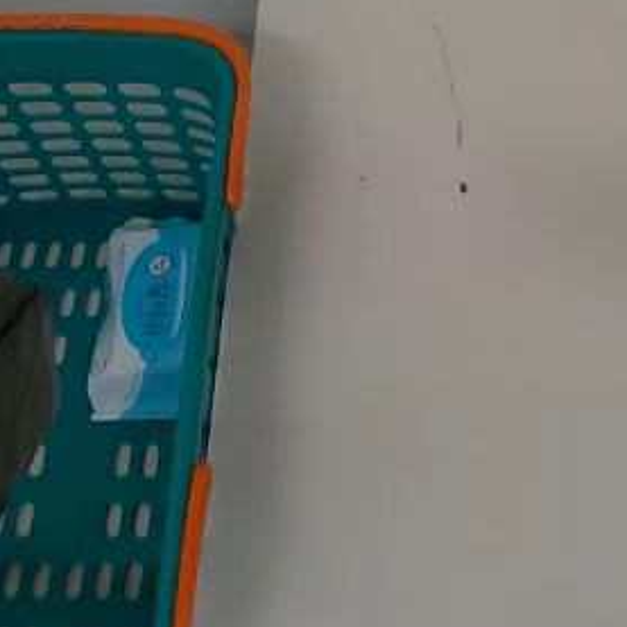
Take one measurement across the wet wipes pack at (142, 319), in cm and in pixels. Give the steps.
Actual size ≈ 12.9 cm
Edges: (130, 419), (154, 222)
Size in the image = sqrt((154 - 130)^2 + (419 - 222)^2) = 198 px
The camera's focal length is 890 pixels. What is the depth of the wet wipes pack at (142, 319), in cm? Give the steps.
Distance = focal length * actual size / size in the image = 890 * 12.9 / 198 = 58.0 cm
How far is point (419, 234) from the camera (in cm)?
48.7
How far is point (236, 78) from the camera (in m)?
0.463
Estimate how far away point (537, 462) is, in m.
0.431
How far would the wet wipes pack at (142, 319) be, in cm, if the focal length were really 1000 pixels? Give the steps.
Distance = focal length * actual size / size in the image = 1000 * 12.9 / 198 = 65.2 cm
